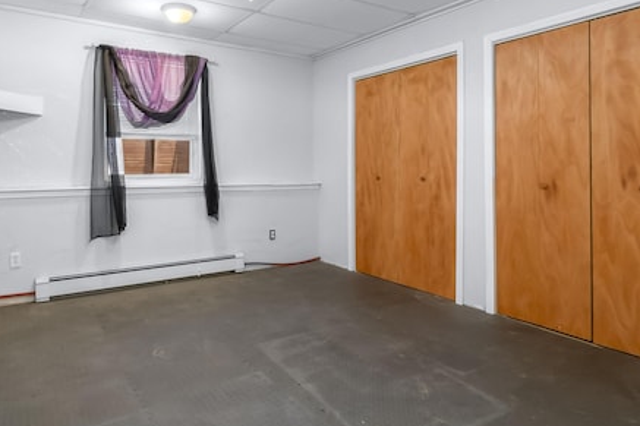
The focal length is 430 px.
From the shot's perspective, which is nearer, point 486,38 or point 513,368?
point 513,368

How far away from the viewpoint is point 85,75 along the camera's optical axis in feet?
12.1

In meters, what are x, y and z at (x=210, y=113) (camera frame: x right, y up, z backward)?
(-1.17, 1.06, -4.36)

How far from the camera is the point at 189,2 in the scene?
3.26 meters

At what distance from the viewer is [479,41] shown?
3412 millimetres

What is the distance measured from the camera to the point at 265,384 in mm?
2403

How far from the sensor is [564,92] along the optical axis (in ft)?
9.91

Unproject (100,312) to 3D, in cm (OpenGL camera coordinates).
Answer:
(-177, -79, -339)

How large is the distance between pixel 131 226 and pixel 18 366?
5.70ft

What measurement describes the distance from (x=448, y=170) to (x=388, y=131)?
31.6 inches

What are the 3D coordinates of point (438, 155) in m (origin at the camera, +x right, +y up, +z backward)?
(1.04, 0.52, -3.85)

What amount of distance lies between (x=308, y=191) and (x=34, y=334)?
3.14 m

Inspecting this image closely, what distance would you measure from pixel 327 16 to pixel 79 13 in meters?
2.18

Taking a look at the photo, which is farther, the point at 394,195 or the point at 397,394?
the point at 394,195

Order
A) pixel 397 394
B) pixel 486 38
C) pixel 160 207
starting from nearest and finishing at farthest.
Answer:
pixel 397 394, pixel 486 38, pixel 160 207

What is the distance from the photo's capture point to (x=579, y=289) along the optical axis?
3.10 meters

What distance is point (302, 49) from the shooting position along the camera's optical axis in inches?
185

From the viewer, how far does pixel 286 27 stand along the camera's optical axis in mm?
3925

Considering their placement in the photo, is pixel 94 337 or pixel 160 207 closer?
pixel 94 337

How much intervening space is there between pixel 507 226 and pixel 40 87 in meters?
4.07

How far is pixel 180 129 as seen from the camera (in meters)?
4.27

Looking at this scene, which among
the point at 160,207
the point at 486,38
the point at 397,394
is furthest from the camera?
the point at 160,207

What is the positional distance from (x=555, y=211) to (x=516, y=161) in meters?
0.45
